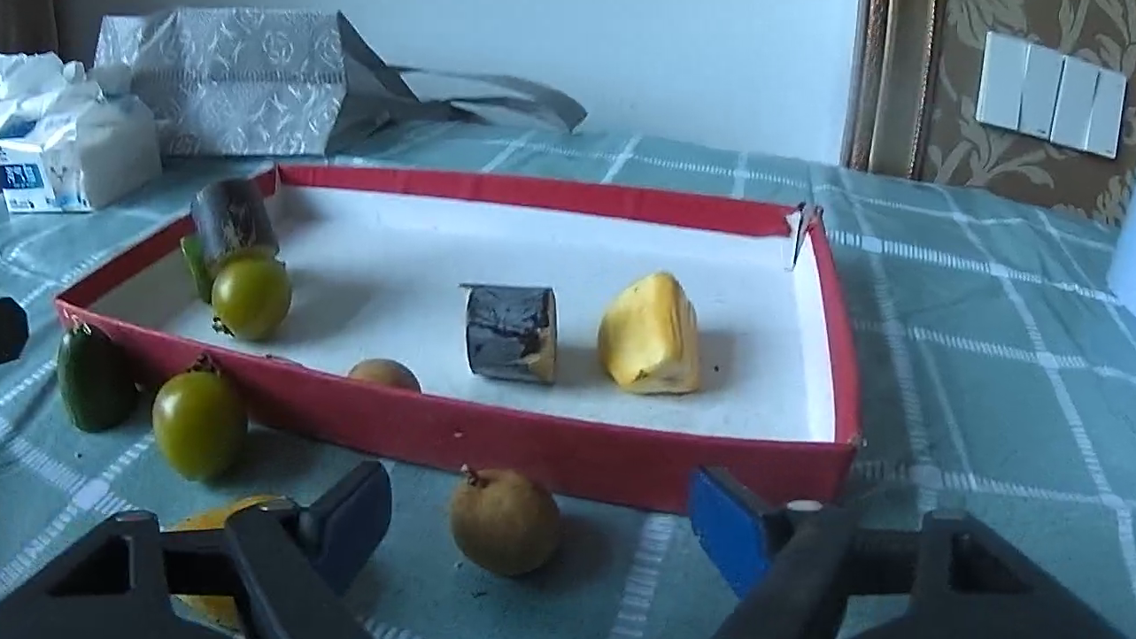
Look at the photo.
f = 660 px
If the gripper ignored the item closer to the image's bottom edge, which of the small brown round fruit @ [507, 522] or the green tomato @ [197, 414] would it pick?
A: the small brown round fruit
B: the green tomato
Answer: B
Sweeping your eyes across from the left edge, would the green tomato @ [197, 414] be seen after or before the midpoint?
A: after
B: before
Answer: B
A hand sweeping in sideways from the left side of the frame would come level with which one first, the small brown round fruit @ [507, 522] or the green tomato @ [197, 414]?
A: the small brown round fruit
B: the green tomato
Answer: B
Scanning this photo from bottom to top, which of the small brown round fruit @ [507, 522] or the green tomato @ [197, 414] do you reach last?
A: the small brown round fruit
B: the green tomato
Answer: B
